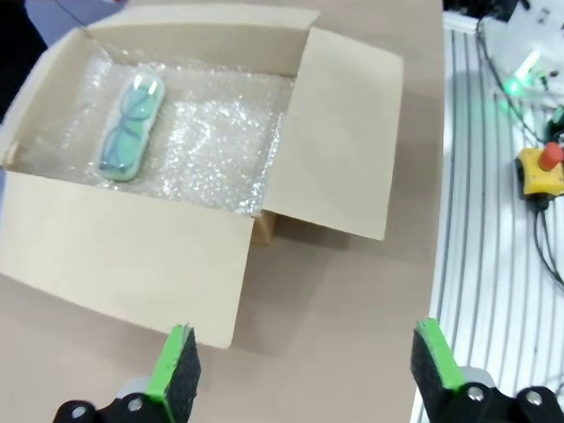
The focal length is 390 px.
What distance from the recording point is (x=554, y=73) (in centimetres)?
64.9

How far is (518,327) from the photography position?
0.519 m

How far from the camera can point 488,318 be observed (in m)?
0.530

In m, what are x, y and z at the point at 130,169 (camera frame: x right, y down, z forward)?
(-0.198, -0.056, 0.480)

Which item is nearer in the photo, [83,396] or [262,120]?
[83,396]

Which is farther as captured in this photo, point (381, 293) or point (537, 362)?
point (537, 362)

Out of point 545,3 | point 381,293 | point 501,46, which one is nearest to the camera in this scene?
point 381,293

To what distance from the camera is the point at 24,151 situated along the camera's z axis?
445 millimetres

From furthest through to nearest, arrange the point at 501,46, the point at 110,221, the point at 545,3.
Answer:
the point at 501,46, the point at 545,3, the point at 110,221

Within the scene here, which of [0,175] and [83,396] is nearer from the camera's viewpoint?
[83,396]

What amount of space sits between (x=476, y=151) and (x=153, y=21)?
0.588m

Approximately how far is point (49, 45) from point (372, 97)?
2328mm

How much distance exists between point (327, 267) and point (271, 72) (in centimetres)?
29.2

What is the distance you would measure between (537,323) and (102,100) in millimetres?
782

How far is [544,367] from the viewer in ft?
1.594

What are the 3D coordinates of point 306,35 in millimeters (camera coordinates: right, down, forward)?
(29, -226, 462)

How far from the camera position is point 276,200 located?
356mm

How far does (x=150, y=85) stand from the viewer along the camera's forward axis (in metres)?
0.523

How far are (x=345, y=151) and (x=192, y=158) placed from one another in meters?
0.213

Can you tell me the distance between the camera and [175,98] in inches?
21.11

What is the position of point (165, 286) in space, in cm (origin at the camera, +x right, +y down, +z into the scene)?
(-11.5, 7.3, 36.3)

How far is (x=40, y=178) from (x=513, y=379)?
0.720 meters

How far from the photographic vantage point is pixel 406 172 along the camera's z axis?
475mm
